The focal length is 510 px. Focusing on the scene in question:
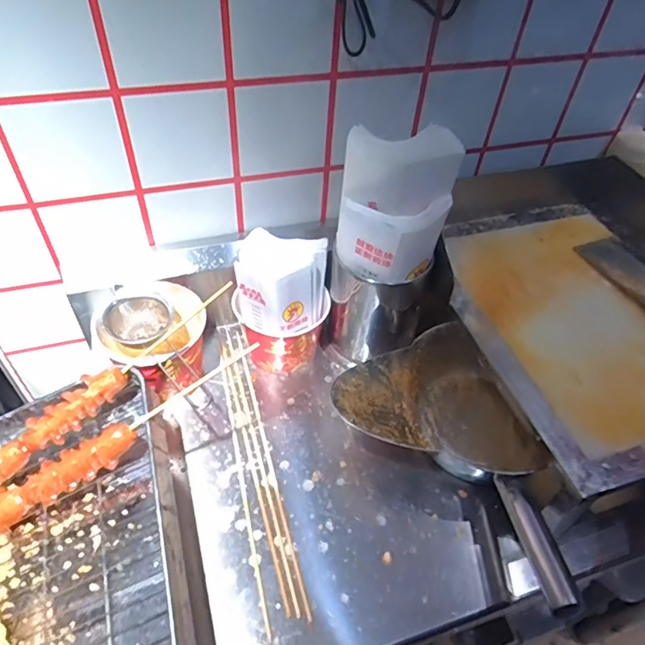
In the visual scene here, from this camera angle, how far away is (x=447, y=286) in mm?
638

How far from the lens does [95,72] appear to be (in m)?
0.502

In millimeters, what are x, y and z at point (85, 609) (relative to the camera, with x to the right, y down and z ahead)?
(-204, 247, 438)

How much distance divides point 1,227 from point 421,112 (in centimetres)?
52.7

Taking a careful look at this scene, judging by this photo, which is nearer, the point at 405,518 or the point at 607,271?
the point at 405,518

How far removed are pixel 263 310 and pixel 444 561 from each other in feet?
1.154

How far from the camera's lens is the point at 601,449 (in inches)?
20.51

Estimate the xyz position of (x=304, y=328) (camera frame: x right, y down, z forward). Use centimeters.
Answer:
(-2.4, 0.8, 66.0)

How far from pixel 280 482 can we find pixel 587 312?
1.401ft

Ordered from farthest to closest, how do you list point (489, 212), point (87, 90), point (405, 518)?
point (489, 212), point (405, 518), point (87, 90)

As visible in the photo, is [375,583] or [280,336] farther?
[280,336]

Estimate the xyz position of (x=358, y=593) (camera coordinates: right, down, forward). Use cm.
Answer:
(3.7, 27.6, 51.8)

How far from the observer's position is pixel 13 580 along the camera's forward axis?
47.1cm

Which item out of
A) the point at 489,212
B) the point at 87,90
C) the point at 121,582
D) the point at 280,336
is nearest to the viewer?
the point at 121,582

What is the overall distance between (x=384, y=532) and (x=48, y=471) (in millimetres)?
348

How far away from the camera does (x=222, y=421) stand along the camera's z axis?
642 millimetres

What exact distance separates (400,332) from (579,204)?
1.138 feet

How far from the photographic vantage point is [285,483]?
587 millimetres

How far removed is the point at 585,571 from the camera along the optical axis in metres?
0.548

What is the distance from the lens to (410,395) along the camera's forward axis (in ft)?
2.160

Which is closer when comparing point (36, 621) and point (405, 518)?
point (36, 621)

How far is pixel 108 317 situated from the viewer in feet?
2.023

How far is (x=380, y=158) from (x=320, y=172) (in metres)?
0.189
